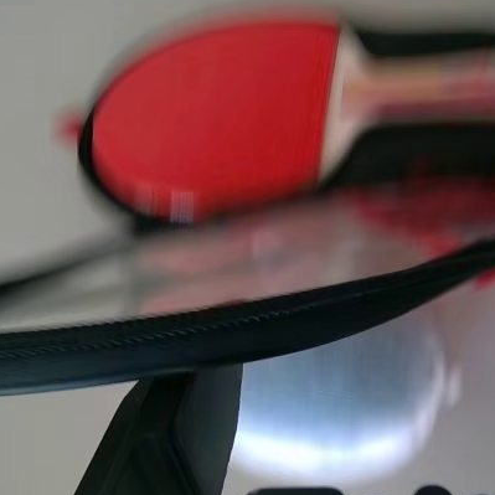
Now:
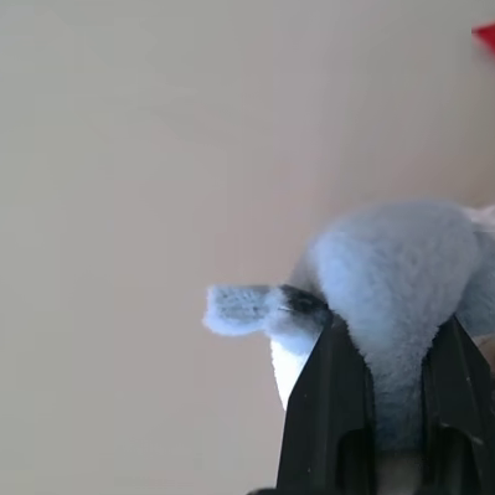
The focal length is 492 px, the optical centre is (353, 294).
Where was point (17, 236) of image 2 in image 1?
out of view
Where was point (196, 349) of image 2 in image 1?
[73, 430]
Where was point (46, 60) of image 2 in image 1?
out of view
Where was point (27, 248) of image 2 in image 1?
out of view
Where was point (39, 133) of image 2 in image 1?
out of view
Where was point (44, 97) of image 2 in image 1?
out of view
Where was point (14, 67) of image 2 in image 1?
out of view
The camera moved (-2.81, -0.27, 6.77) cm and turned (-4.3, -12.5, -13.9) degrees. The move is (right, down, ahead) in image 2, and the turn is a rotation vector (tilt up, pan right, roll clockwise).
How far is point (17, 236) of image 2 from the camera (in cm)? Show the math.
Same point in image 1: out of view, so can't triangulate
Depth ≈ 23.0 cm
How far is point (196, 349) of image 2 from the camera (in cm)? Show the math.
Same point in image 1: (73, 430)
Lens distortion: small
Without the rotation = (73, 430) rotated by (4.3, 12.5, 13.9) degrees = (186, 329)
Shift in y = 329 - 349 = -20 px
Pixels from centre = 329 - 294 = 35 px
Depth = (focal length * move down - pixels from centre * move ahead) / shift = (492 * (-0.27) - 35 * 6.77) / (-20) = (-132.84 - 236.95) / (-20) = -369.79 / (-20) = 18.5 cm
